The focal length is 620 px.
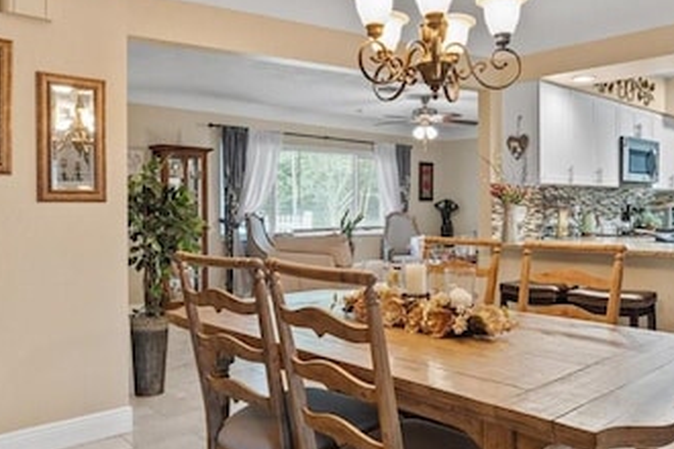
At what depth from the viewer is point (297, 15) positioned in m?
3.78

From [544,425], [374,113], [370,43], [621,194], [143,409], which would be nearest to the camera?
[544,425]

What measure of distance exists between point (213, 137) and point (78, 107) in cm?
476

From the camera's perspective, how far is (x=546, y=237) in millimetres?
5152

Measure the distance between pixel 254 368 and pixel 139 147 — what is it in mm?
3882

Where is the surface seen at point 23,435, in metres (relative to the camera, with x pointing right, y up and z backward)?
(-1.47, -1.00, -3.04)

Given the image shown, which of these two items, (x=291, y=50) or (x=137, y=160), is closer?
(x=291, y=50)

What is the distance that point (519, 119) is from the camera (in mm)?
4728

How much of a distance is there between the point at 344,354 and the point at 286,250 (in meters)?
5.21

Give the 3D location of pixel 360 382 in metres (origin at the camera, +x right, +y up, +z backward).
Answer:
(0.06, -0.38, -1.49)

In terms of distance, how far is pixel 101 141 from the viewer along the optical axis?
3242 mm

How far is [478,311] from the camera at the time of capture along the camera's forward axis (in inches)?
77.2

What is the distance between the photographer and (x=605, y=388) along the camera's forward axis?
4.73ft

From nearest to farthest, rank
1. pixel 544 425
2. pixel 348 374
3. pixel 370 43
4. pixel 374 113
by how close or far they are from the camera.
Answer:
pixel 544 425 < pixel 348 374 < pixel 370 43 < pixel 374 113

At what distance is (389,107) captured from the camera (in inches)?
320

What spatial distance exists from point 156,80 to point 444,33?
4.96 m

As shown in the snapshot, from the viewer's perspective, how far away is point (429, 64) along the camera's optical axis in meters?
2.23

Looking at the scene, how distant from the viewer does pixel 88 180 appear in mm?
3214

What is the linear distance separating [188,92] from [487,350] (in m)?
6.16

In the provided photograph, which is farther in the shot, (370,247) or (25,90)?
(370,247)

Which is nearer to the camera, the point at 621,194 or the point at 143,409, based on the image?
the point at 143,409

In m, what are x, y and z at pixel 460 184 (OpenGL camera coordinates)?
(2.13, 0.68, -10.35)

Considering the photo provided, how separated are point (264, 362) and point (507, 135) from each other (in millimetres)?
3552
